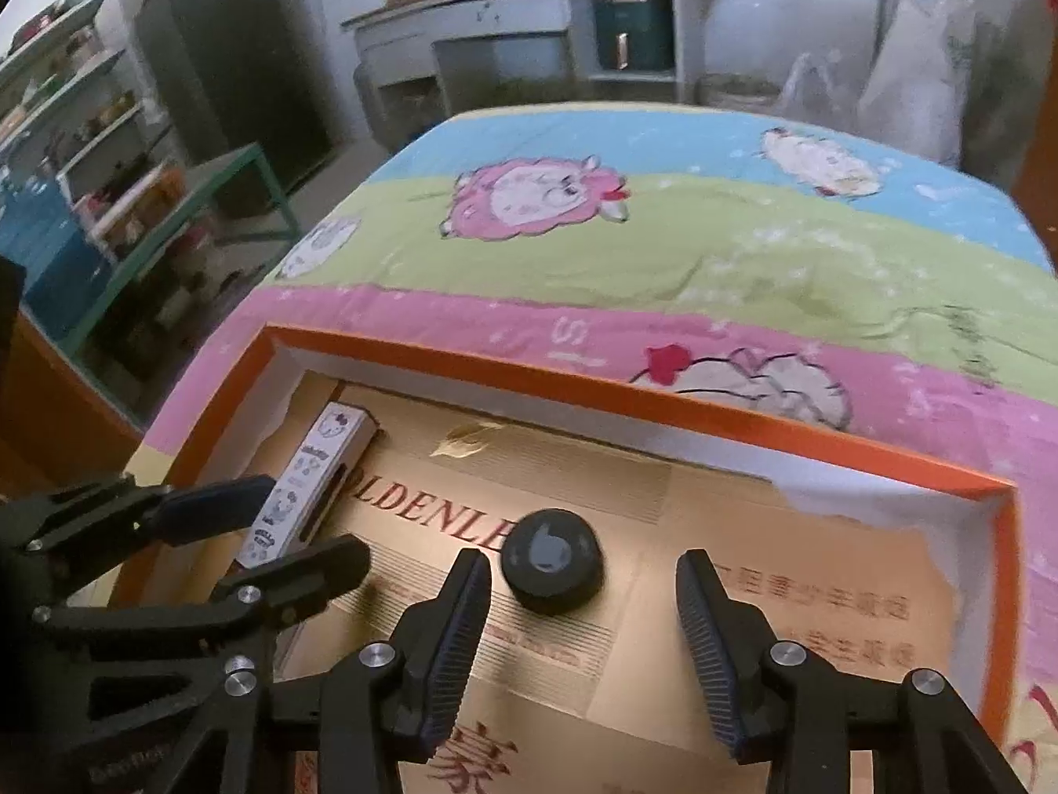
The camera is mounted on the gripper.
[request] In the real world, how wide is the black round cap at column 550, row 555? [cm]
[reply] 2.8 cm
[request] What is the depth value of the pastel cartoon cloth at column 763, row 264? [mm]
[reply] 211 mm
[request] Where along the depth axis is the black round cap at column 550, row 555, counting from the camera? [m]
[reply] 0.131 m
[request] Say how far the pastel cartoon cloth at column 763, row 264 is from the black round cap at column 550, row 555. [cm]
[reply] 16.8 cm
